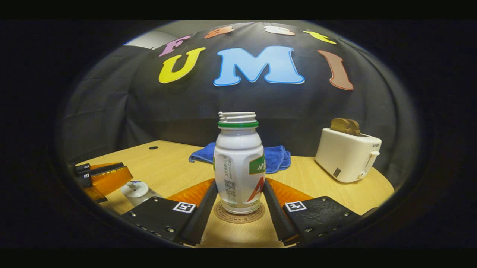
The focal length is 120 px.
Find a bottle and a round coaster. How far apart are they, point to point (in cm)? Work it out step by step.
Bottle: at (239, 156), depth ≈ 10.5 cm
Round coaster: at (240, 218), depth ≈ 15.6 cm
Gap across the image ≈ 11.5 cm
Depth gap = 15.6 − 10.5 = 5.1 cm
Straight-line distance = √(gap across the image² + depth gap²) = √(11.5² + 5.1²) = 12.6 cm
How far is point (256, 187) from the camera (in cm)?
12.3
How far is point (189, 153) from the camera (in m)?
0.502
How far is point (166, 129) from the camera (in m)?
0.656
